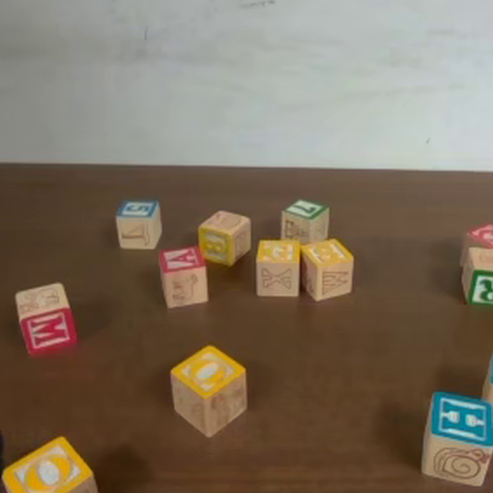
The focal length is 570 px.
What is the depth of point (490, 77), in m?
0.570
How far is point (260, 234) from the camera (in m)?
0.500
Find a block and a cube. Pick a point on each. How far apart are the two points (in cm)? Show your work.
Block: at (47, 479), depth ≈ 24.8 cm
Cube: at (459, 443), depth ≈ 26.9 cm
Gap in the image plane ≈ 18.8 cm
Depth gap = 26.9 - 24.8 = 2.1 cm
Total distance = √(gap in the image plane² + depth gap²) = √(18.8² + 2.1²) = 18.9 cm
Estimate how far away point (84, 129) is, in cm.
61.3
